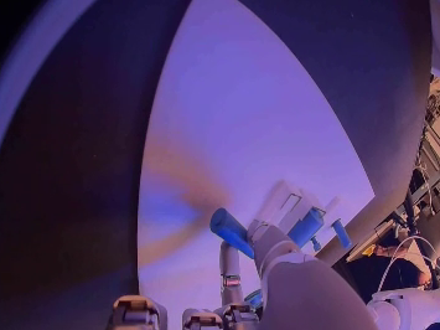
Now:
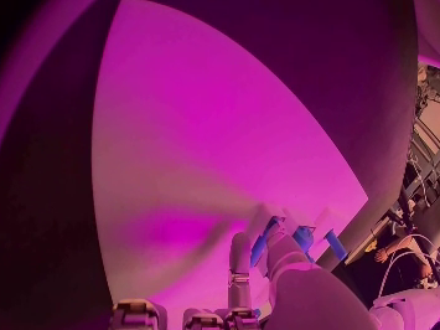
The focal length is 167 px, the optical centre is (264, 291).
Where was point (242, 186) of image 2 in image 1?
[268, 162]
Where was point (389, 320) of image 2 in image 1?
[386, 314]
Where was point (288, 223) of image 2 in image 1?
[303, 203]
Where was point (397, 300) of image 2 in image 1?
[395, 297]
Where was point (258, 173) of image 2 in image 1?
[283, 153]
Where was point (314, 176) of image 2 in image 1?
[328, 165]
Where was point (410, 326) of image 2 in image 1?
[406, 323]
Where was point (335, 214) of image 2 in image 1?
[343, 204]
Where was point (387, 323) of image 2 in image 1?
[384, 316]
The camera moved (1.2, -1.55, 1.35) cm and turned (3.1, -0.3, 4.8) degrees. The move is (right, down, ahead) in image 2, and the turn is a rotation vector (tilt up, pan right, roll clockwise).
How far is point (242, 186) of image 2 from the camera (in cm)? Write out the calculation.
Match in image 1: (268, 162)
Lens distortion: too large to triangulate
Depth ≈ 10.1 cm
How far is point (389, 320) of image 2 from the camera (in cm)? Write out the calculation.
Match in image 1: (386, 314)
Lens distortion: too large to triangulate
Depth ≈ 31.4 cm
